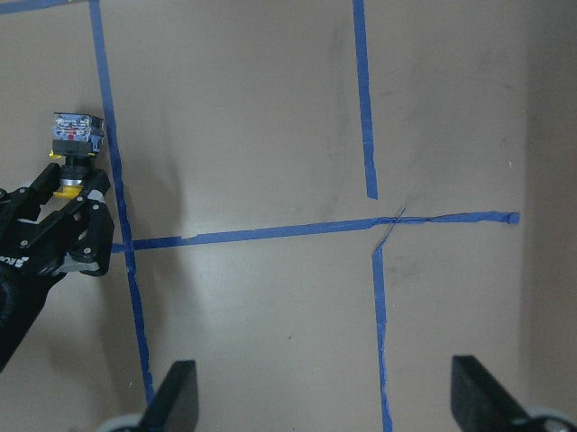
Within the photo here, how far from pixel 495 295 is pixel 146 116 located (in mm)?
377

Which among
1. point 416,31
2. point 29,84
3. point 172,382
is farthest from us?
point 29,84

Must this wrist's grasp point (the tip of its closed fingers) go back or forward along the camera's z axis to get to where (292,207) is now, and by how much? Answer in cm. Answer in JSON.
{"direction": "forward", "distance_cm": 24.2}

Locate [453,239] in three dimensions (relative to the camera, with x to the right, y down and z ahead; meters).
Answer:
(0.156, 0.022, 0.399)

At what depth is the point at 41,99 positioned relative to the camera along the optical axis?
40.2 cm

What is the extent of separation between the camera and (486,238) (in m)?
0.398

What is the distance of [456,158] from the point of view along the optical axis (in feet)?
1.277

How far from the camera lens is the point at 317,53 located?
1.255 ft

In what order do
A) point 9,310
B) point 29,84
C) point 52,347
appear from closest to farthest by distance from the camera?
point 9,310 < point 29,84 < point 52,347

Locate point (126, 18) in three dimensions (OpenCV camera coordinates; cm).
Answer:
(-15.1, -18.5, 38.7)

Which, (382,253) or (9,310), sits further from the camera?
(382,253)

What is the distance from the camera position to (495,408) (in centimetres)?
11.3

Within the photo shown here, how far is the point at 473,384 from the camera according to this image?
12.7cm

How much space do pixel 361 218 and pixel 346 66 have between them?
5.58 inches

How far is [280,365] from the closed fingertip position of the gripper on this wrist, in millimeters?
281

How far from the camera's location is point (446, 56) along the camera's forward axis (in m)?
0.377

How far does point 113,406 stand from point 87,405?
0.094 ft

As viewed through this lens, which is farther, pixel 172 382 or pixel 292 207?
pixel 292 207

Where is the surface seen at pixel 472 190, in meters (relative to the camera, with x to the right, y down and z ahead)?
(0.172, -0.025, 0.392)

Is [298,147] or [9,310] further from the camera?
[298,147]

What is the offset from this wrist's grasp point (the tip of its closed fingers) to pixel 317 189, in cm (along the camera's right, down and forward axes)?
(1.5, -8.4, 23.9)

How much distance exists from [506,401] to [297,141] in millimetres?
310

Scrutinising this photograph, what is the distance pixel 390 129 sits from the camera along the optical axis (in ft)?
1.274

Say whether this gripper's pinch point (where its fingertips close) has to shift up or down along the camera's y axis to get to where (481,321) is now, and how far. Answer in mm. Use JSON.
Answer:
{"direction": "down", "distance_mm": 45}

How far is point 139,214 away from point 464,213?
31.4 cm

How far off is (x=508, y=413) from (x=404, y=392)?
1.122 ft

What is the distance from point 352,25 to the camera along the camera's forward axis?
14.87 inches
